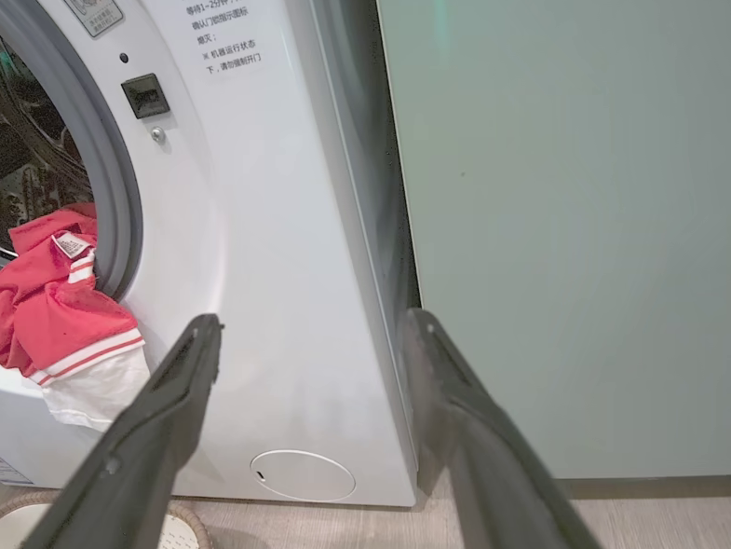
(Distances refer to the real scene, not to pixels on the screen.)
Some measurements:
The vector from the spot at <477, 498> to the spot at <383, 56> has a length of 22.9 centimeters.
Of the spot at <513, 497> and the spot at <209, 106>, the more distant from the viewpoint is the spot at <209, 106>.
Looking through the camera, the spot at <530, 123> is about 23.8 centimeters away.
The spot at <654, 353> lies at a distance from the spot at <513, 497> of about 32.4 centimeters.
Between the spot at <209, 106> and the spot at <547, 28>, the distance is 16.7 centimeters.
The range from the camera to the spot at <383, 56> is 24.2 centimeters.
